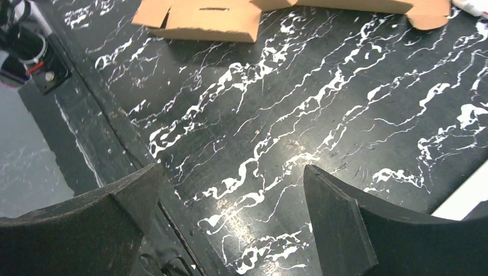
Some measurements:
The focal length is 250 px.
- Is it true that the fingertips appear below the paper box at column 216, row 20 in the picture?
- Yes.
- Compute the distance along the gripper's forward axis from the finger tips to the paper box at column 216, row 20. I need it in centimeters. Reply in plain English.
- For the fingertips to be even with the paper box at column 216, row 20, the arm must advance 39 centimeters.
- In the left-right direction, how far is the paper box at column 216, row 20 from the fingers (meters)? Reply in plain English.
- The arm's lateral step to align the jaws with the paper box at column 216, row 20 is 0.04 meters left.
